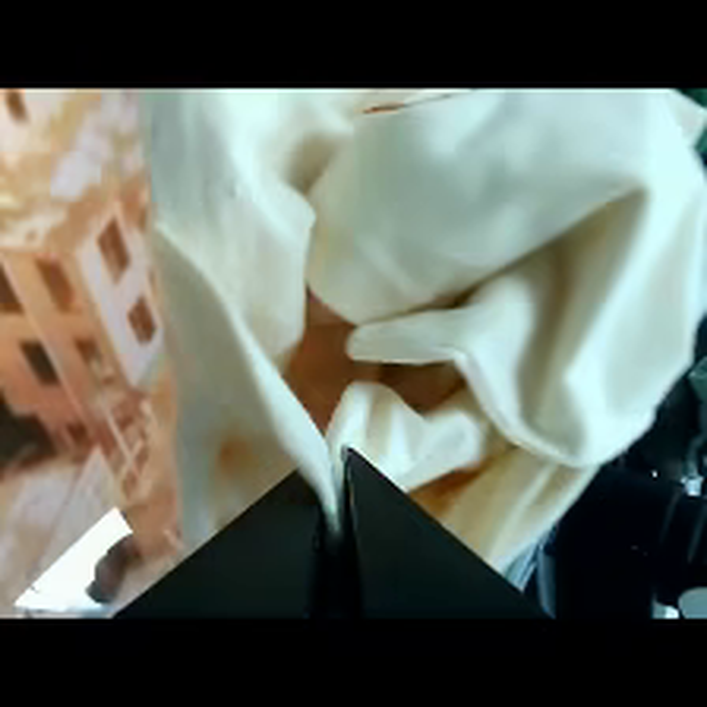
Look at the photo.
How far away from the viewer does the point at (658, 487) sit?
Its depth is about 56.6 centimetres.
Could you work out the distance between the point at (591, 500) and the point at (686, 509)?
Around 6.5 centimetres.
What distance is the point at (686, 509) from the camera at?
Somewhere near 54.6 centimetres.
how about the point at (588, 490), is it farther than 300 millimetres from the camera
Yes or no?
yes
